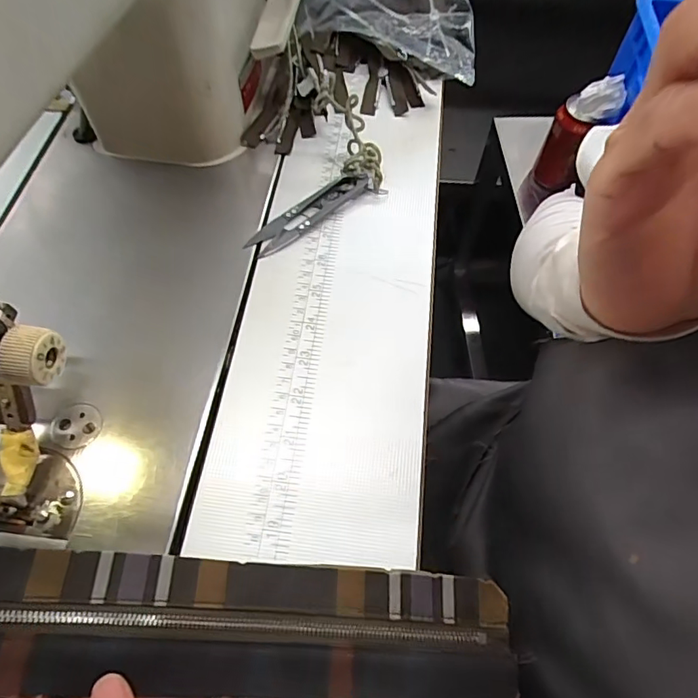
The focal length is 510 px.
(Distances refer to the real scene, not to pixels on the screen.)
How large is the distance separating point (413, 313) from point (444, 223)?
827 millimetres

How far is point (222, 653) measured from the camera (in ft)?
0.743

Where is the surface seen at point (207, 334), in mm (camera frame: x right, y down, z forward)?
(-126, -13, 452)

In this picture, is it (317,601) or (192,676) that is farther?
(317,601)

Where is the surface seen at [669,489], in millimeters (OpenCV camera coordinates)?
(118, 52, 187)

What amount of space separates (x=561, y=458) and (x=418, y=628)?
0.106 m

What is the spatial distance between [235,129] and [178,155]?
0.157 ft

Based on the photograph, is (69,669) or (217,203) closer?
(69,669)

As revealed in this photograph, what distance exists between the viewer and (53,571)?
218mm

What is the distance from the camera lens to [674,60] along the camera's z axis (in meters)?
0.112

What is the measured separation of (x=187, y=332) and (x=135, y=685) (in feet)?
0.944

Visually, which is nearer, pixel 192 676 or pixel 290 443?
pixel 192 676

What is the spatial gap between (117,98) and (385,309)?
9.06 inches

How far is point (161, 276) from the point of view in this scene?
0.427 metres

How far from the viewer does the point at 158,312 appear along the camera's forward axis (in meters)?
0.436

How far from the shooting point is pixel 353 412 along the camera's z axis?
0.299 m

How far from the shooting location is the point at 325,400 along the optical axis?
0.301 m

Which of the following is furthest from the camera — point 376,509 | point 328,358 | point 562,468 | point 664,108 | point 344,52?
point 344,52

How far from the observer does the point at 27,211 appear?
412 millimetres

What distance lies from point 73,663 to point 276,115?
1.256ft

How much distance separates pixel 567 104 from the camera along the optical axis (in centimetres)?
67.0

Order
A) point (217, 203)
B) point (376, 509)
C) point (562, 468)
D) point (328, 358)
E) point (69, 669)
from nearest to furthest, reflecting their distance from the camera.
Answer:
point (69, 669) < point (562, 468) < point (376, 509) < point (328, 358) < point (217, 203)

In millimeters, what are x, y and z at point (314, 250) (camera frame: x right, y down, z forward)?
(-24, -68, 352)
